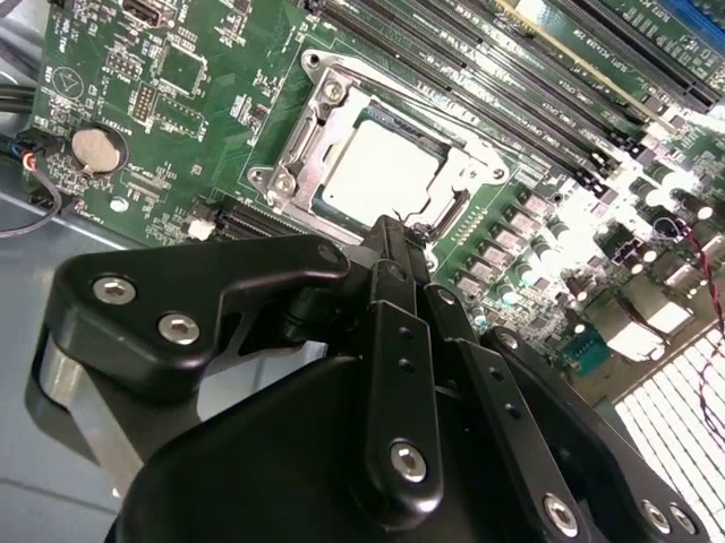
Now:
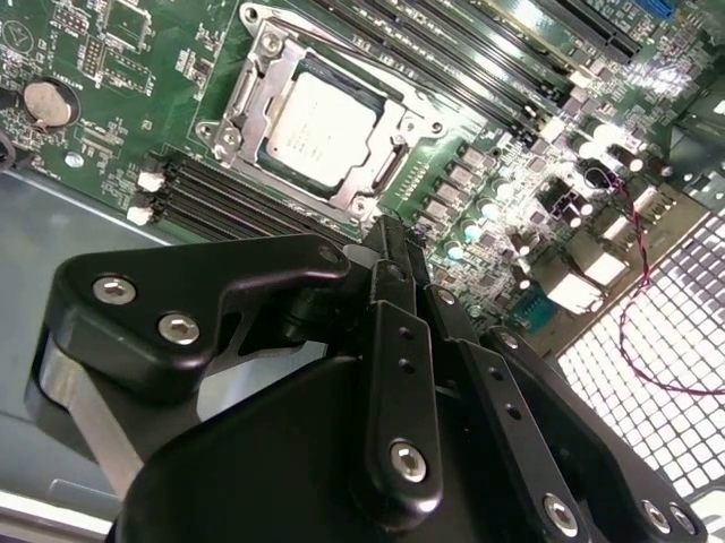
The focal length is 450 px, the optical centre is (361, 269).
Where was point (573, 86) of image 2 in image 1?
[644, 134]
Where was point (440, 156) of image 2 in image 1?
[498, 201]
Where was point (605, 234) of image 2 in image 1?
[666, 280]
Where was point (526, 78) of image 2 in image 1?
[595, 125]
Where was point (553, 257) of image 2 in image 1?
[608, 300]
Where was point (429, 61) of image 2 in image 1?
[496, 108]
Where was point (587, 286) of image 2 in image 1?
[647, 334]
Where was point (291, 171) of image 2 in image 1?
[346, 217]
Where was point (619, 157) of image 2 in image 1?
[684, 203]
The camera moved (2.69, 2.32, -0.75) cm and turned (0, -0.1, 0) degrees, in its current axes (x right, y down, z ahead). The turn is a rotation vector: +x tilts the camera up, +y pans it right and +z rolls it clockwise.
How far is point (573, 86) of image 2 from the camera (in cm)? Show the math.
Same point in image 1: (644, 134)
Lens distortion: small
With the camera's turn undone = (644, 134) rotated by (0, 0.1, 0) degrees = (645, 134)
Disparity in x = 645 − 573 = 72 px
Pixels from centre = 645 − 361 = 284 px
Depth = (focal length × move right − pixels from centre × move ahead) ÷ disparity = (450 × 2.69 − 284 × (-0.75)) ÷ 72 = (1210.5 − (-213)) ÷ 72 = 1423.5 ÷ 72 = 19.8 cm
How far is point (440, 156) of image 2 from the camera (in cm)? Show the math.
Same point in image 1: (498, 201)
Lens distortion: small
With the camera's turn undone = (498, 201) rotated by (0, 0.1, 0) degrees = (499, 201)
Disparity in x = 499 − 440 = 59 px
Pixels from centre = 499 − 361 = 138 px
Depth = (focal length × move right − pixels from centre × move ahead) ÷ disparity = (450 × 2.69 − 138 × (-0.75)) ÷ 59 = (1210.5 − (-103.5)) ÷ 59 = 1314 ÷ 59 = 22.3 cm
